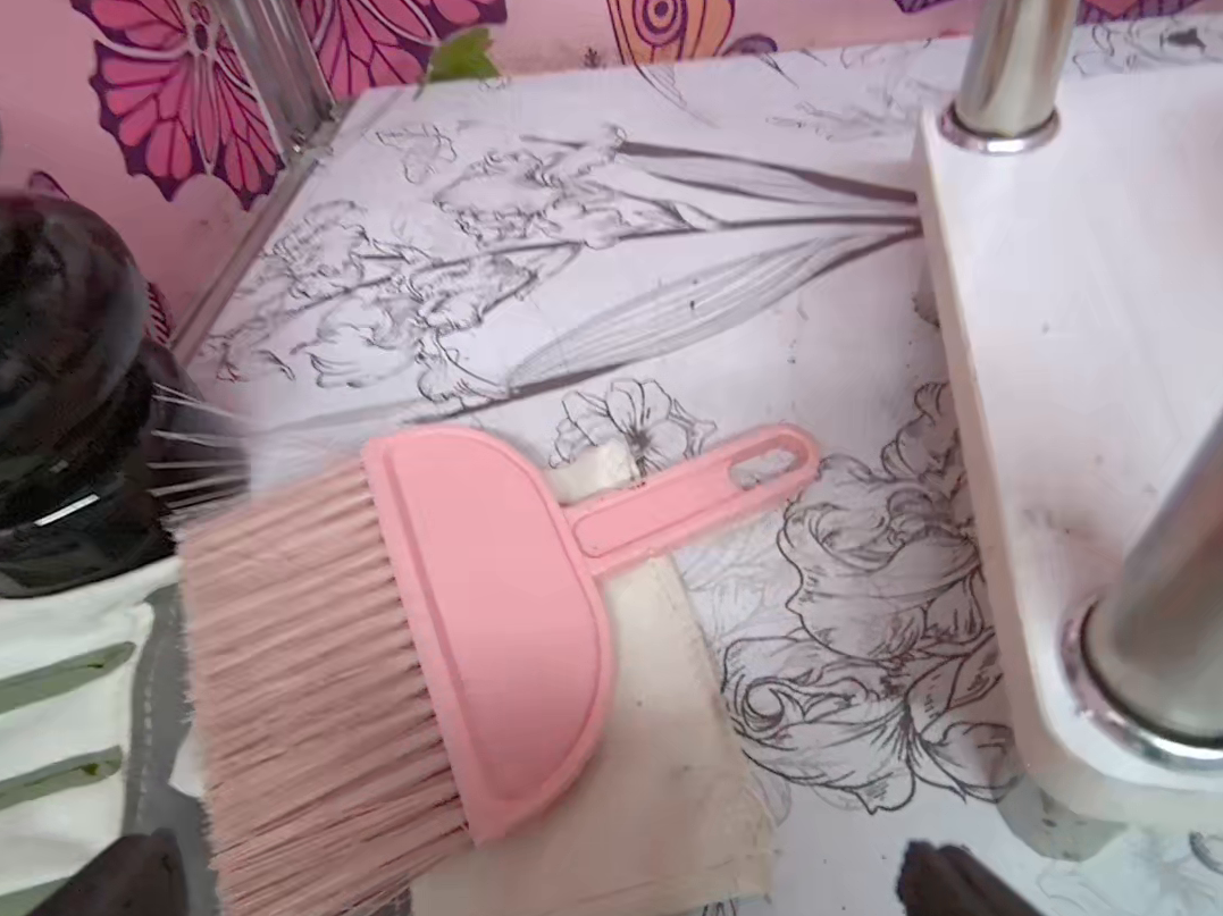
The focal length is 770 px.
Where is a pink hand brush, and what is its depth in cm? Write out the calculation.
Position in the image: (400, 641)
Edge pixels: (362, 460), (569, 786)
Size in pixels = sqrt((569 - 362)^2 + (786 - 460)^2) = 386 px
Real size: about 11.2 cm
Depth = focal length * real size / size in pixels = 770 * 11.2 / 386 = 22.3 cm
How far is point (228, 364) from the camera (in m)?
0.33
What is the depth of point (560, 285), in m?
0.32
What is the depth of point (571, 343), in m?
0.29
